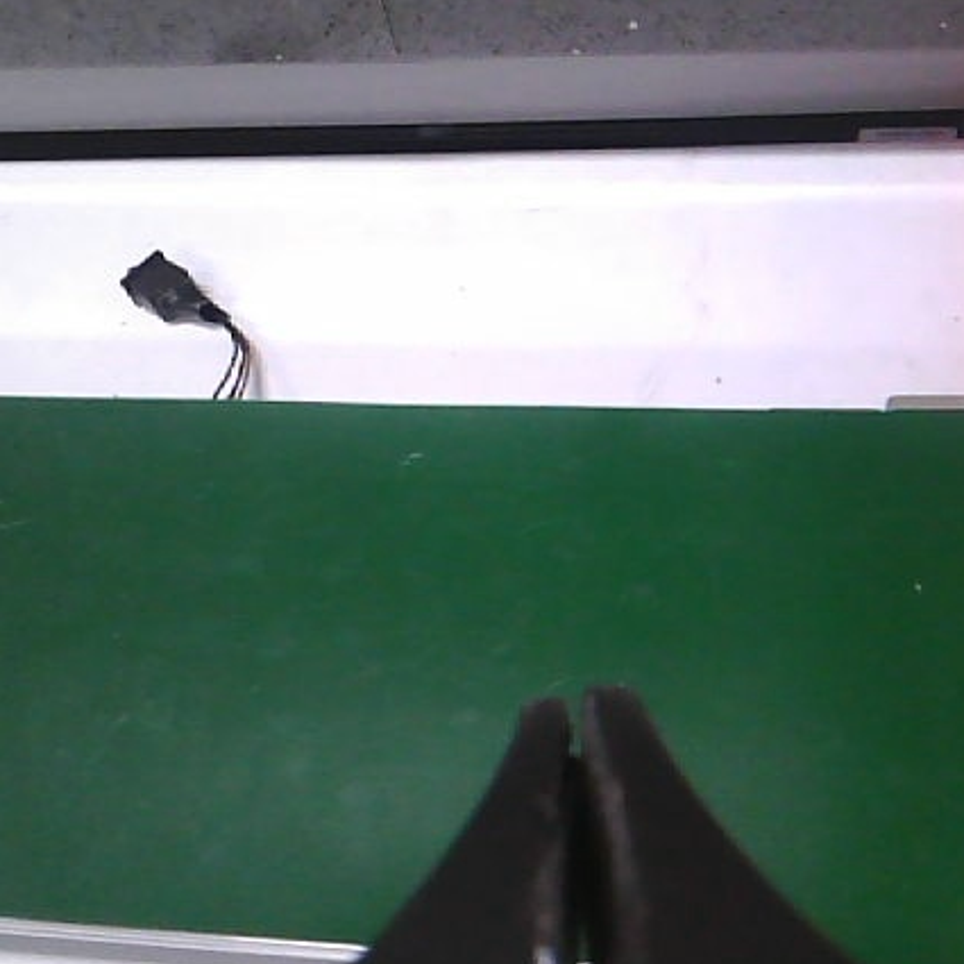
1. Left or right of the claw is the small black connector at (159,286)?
left
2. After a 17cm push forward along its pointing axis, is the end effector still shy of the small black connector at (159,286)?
yes
